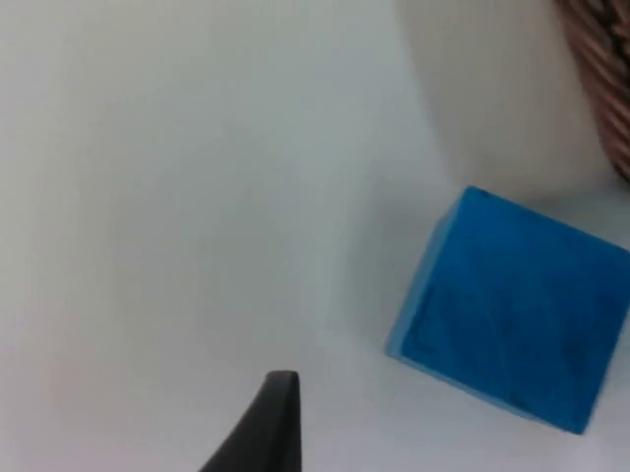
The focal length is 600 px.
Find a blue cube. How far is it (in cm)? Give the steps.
Location: (512, 310)
Endpoints: (481, 397), (555, 220)
Span in pixels = √((555 − 481)² + (397 − 220)²) = 192 px
True span ≈ 5.0 cm
Distance = focal length × true span ÷ span in pixels = 600 × 5.0 ÷ 192 = 15.6 cm
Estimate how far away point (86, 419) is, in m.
0.200
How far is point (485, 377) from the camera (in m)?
0.152
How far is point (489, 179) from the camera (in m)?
0.212
